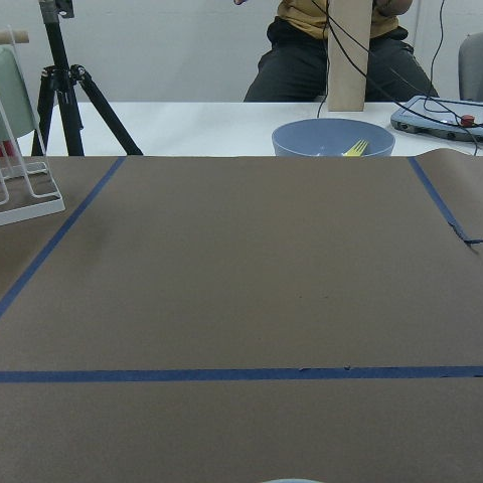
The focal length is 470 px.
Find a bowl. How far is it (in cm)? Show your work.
Pixel: (325, 136)
Edges: (272, 136), (393, 137)
Size in the image = √((393 - 272)² + (137 - 136)²) = 121 px
True size ≈ 19.7 cm
Distance from the camera = focal length · true size / size in the image = 470 · 19.7 / 121 = 76.5 cm
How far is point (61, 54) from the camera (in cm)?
73.4
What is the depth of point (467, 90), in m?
1.558
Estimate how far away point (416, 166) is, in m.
0.624
